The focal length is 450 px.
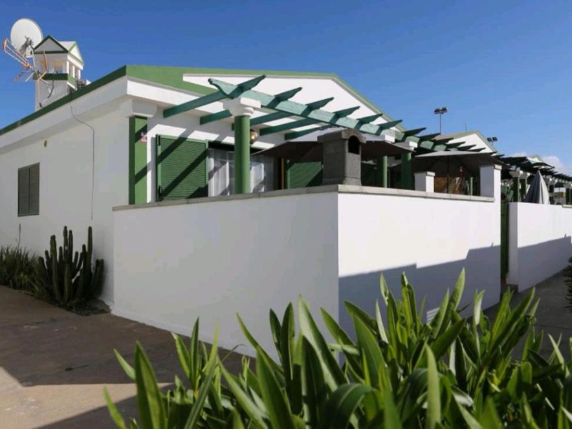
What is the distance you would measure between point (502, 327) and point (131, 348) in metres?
4.52

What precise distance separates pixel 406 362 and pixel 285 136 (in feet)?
27.4

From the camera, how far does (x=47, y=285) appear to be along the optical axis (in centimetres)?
782

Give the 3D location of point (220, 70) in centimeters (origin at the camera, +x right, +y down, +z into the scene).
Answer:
(-125, -277, 856)

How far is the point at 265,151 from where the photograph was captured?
8.22 metres

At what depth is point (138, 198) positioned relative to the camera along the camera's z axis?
23.8 feet

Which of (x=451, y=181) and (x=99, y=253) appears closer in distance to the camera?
(x=99, y=253)

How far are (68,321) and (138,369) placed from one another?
20.5 feet

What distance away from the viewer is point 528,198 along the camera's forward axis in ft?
37.8

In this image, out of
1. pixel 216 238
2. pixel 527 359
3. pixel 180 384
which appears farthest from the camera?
pixel 216 238

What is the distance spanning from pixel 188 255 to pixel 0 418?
9.31 feet

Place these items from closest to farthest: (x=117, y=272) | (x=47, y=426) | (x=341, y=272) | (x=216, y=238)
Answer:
(x=47, y=426), (x=341, y=272), (x=216, y=238), (x=117, y=272)

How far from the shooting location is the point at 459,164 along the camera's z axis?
960 centimetres

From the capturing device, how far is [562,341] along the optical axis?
5.52m

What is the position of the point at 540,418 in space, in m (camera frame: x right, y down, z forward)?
(0.84, 0.67, 1.50)

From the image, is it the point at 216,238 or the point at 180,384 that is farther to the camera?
the point at 216,238

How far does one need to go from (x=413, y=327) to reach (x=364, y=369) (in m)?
0.65

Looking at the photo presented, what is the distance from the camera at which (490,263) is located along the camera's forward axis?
7.51 metres

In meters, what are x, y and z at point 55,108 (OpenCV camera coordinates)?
(-4.67, -2.16, 8.91)

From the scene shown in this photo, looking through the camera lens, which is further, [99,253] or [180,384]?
[99,253]

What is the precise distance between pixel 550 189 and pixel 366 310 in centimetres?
1821

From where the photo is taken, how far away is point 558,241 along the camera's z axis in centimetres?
1096

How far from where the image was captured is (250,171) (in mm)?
9370
